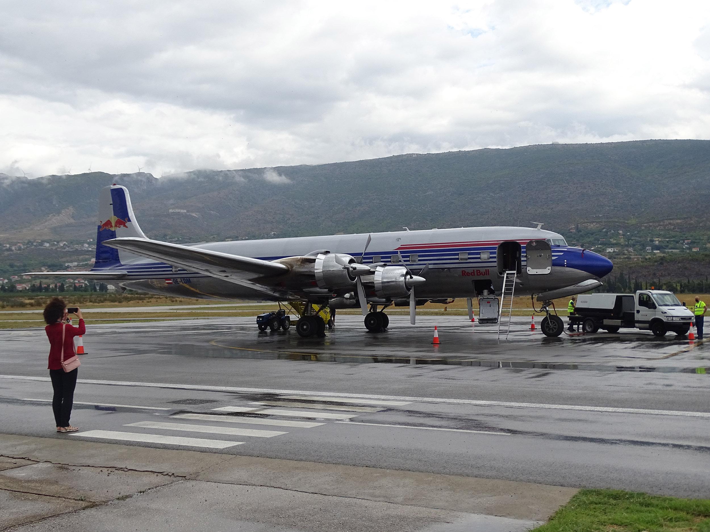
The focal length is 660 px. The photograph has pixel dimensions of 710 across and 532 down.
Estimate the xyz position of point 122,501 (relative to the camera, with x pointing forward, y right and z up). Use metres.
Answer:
(6.24, -2.19, -2.23)

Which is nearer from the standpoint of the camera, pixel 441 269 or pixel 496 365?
pixel 496 365

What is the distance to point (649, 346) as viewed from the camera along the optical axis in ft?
68.2

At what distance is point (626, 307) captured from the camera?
26.2 meters

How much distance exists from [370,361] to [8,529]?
12626 millimetres

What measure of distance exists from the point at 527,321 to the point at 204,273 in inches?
744

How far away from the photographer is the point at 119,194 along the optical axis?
32219mm

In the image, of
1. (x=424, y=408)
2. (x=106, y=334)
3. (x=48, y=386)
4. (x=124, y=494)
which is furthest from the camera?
(x=106, y=334)

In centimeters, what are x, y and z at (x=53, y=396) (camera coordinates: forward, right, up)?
(1051, -479, -208)

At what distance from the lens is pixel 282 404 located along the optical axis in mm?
11438

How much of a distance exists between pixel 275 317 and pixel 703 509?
2545 centimetres

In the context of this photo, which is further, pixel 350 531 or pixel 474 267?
pixel 474 267

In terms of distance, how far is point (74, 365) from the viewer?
970 cm

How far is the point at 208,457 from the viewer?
781cm

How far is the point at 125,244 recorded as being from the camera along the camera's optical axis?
74.0 ft

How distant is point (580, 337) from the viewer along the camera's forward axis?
81.5ft

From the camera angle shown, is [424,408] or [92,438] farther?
[424,408]

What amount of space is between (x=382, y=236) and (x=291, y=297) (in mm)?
4477

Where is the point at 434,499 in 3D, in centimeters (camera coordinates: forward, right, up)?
(616, 74, -218)

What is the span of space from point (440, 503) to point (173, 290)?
26.0 meters

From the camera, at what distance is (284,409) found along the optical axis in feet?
35.9

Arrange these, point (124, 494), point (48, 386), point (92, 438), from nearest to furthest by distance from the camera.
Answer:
point (124, 494), point (92, 438), point (48, 386)

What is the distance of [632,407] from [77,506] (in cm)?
827
